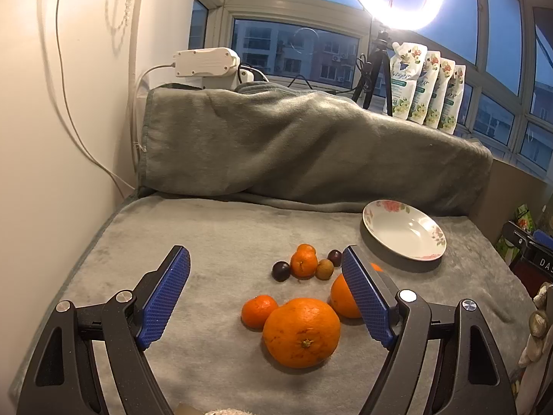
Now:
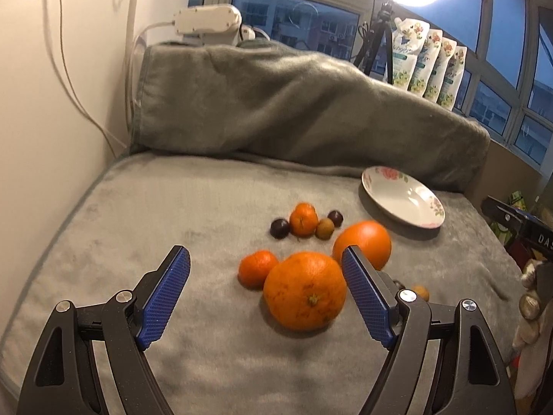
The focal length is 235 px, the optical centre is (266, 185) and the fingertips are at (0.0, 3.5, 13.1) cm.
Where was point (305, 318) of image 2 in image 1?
[299, 358]
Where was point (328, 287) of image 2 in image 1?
[320, 331]
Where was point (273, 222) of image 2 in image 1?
[275, 264]
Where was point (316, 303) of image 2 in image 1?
[310, 346]
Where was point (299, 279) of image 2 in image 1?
[293, 325]
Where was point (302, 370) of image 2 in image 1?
[297, 402]
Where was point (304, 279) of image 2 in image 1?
[298, 325]
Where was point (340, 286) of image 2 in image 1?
[333, 330]
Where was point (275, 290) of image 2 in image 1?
[272, 334]
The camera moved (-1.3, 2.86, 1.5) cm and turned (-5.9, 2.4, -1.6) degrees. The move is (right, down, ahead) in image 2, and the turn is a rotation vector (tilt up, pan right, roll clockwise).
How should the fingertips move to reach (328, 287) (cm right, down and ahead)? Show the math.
In image 1: (320, 331)
Lens distortion: too large to triangulate
Depth by eye ~ 16.8 cm
Right of the camera ~ 4.9 cm
Down from the camera ~ 8.0 cm
Offset = (right, down, depth) - fingertips = (4.9, 8.0, 16.8) - (0.0, 3.5, 13.1) = (4.9, 4.5, 3.7) cm
Between the fingers? no
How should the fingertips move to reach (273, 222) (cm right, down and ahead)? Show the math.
In image 1: (275, 264)
Lens distortion: too large to triangulate
Depth by eye ~ 28.8 cm
Right of the camera = (x - centre x) * depth / focal length = (273 - 266) * 28.8 / 235 = 0.9 cm
Down from the camera = (y - centre y) * depth / focal length = (222 - 185) * 28.8 / 235 = 4.5 cm
Offset = (right, down, depth) - fingertips = (0.9, 4.5, 28.8) - (0.0, 3.5, 13.1) = (0.9, 1.0, 15.7) cm
Between the fingers? no
